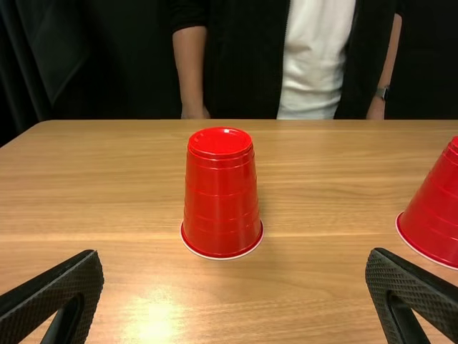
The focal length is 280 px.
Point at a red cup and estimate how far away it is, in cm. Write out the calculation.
Position in the image: (222, 227)
Edges: (222, 127), (222, 259)
Size in pixels = 259 - 127 = 132 px
Actual size ≈ 13.5 cm
Depth = focal length * actual size / size in pixels = 280 * 13.5 / 132 = 28.6 cm
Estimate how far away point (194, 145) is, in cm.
25.9
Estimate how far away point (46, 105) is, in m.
0.630
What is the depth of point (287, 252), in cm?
29.7
